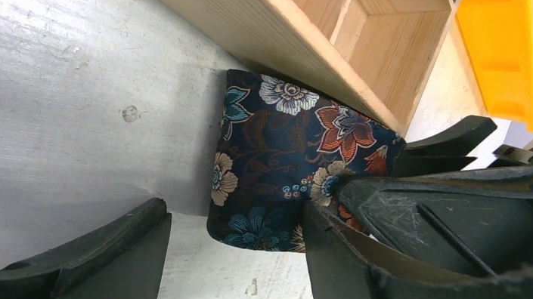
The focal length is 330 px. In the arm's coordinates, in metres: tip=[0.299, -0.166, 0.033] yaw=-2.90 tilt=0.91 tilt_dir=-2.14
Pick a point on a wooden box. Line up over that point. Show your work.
Wooden box: pixel (347, 36)
Spot straight below the gripper: (233, 205)
Gap right in the picture ≈ 0.108 m
Gap up in the picture ≈ 0.078 m
Picture right, in the arm's axes = (cos(yaw), sin(yaw)) = (cos(-2.90), sin(-2.90)) = (-0.971, -0.239)
Picture up, in the arm's axes = (-sin(yaw), cos(yaw)) = (0.239, -0.971)
Move = gap right × picture right + gap up × picture up = 0.108 × (-0.971, -0.239) + 0.078 × (0.239, -0.971) = (-0.086, -0.102) m
New position = tip + move = (0.299, -0.166) + (-0.086, -0.102) = (0.213, -0.268) m
Length of the move = √((-0.086)² + (-0.102)²) = 0.133 m
Already lined up (within 0.02 m)? 0.133 ≥ 0.02, so no
